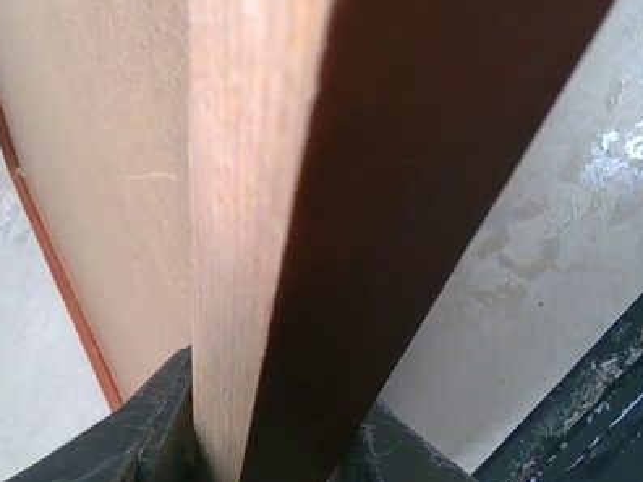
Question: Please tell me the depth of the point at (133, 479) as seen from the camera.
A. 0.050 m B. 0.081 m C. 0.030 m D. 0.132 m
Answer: B

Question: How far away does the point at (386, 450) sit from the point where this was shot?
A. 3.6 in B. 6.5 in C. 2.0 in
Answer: A

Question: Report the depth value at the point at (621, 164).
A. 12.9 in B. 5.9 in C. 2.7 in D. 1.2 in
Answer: A

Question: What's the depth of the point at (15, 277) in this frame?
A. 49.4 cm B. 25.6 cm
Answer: A

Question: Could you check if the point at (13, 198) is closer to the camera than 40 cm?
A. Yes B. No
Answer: B

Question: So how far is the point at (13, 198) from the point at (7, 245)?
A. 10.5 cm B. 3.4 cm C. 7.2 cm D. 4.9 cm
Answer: B

